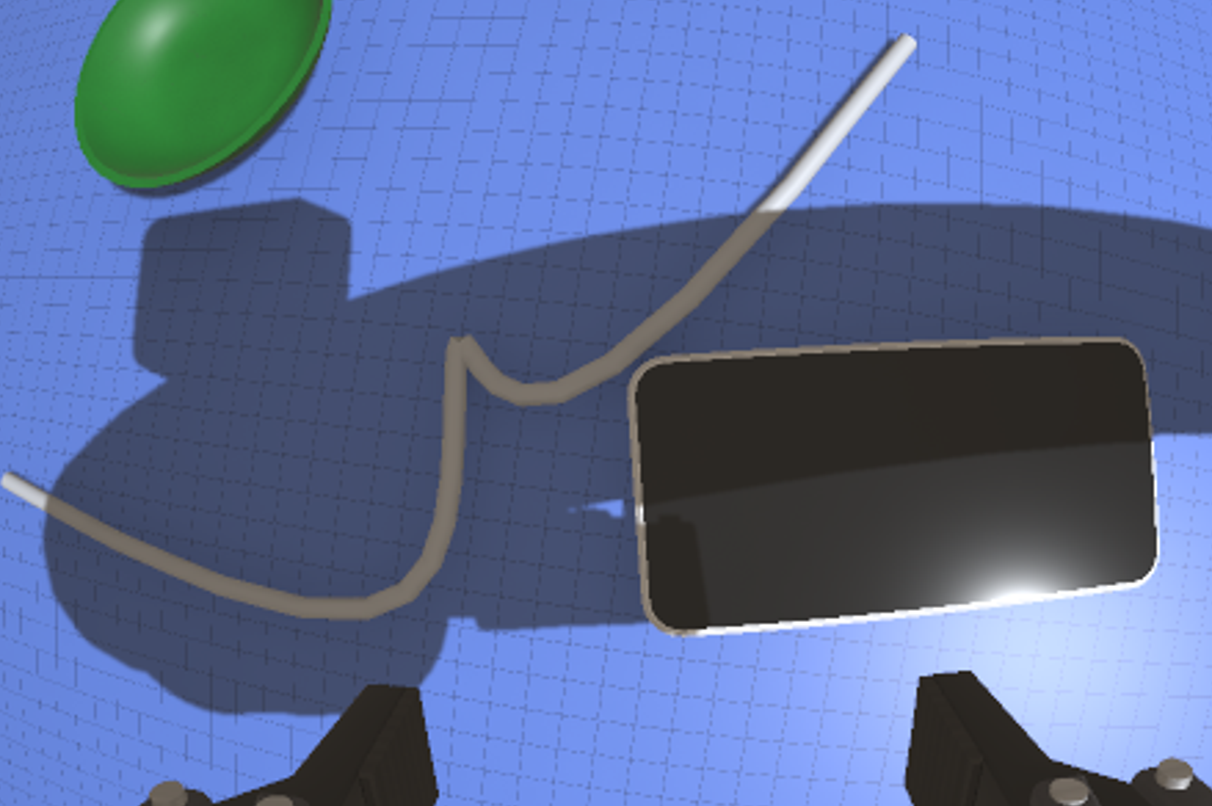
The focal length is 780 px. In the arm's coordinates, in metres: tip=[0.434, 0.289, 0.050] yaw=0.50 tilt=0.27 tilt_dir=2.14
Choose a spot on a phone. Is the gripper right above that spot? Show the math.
Phone: pixel (890, 481)
Spot straight below the gripper: (675, 638)
Gap right in the image ≈ 0.054 m
Gap up in the image ≈ 0.038 m
Image right, in the arm's axes = (cos(yaw), sin(yaw)) = (cos(0.50), sin(0.50)) = (0.878, 0.479)
Image up, in the arm's axes = (-sin(yaw), cos(yaw)) = (-0.479, 0.878)
Move = gap right × image right + gap up × image up = 0.054 × (0.878, 0.479) + 0.038 × (-0.479, 0.878) = (0.029, 0.059) m
Goal = tip + move = (0.434, 0.289) + (0.029, 0.059) = (0.463, 0.348) m
Distance to move = √(0.029² + 0.059²) = 0.066 m
Lined up (within 0.02 m)? 0.066 ≥ 0.02, so no
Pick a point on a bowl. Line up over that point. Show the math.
Bowl: pixel (202, 53)
Spot straight below the gripper: (675, 638)
Gap right in the image ≈ -0.147 m
Gap up in the image ≈ 0.182 m
Image right, in the arm's axes = (cos(yaw), sin(yaw)) = (cos(0.50), sin(0.50)) = (0.878, 0.479)
Image up, in the arm's axes = (-sin(yaw), cos(yaw)) = (-0.479, 0.878)
Move = gap right × image right + gap up × image up = -0.147 × (0.878, 0.479) + 0.182 × (-0.479, 0.878) = (-0.216, 0.089) m
Goal = tip + move = (0.434, 0.289) + (-0.216, 0.089) = (0.218, 0.378) m
Distance to move = √((-0.216)² + 0.089²) = 0.234 m
Lined up already (within 0.02 m)? 0.234 ≥ 0.02, so no
